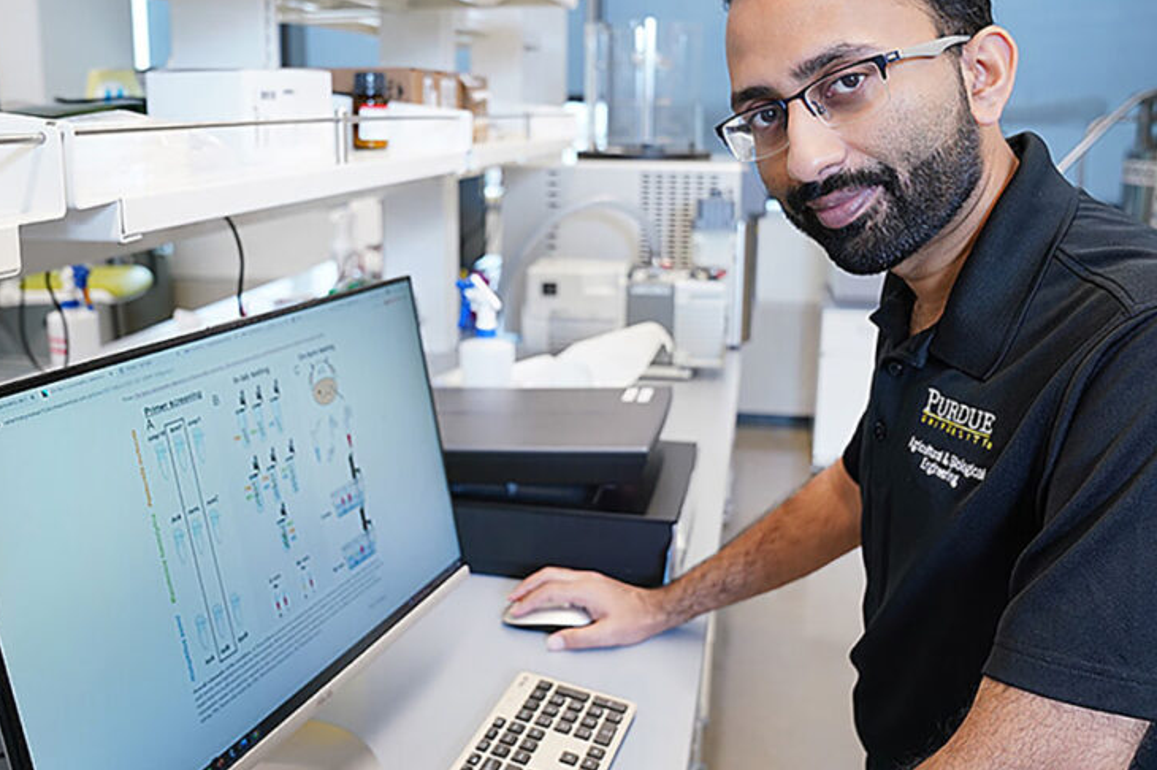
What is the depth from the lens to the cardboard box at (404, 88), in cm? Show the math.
Edge pixels: (331, 76), (463, 92)
True size parallel to the image plane ≈ 22.1 cm
Apparent size = √((463 - 331)² + (92 - 76)²) = 133 px
Focal length ≈ 1030 px
Depth = focal length · true size / apparent size = 1030 · 22.1 / 133 = 171.2 cm
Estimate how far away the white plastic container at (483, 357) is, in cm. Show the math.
Edge pixels: (458, 358), (515, 358)
True size parallel to the image plane ≈ 9.6 cm
Apparent size = 515 - 458 = 57 px
Depth = focal length · true size / apparent size = 1030 · 9.6 / 57 = 173.5 cm
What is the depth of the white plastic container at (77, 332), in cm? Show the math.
Edge pixels: (72, 306), (72, 364)
True size parallel to the image plane ≈ 11.3 cm
Apparent size = 364 - 306 = 58 px
Depth = focal length · true size / apparent size = 1030 · 11.3 / 58 = 200.7 cm
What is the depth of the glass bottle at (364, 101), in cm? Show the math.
Edge pixels: (370, 70), (370, 150)
True size parallel to the image plane ≈ 11.2 cm
Apparent size = 150 - 70 = 80 px
Depth = focal length · true size / apparent size = 1030 · 11.2 / 80 = 144.2 cm
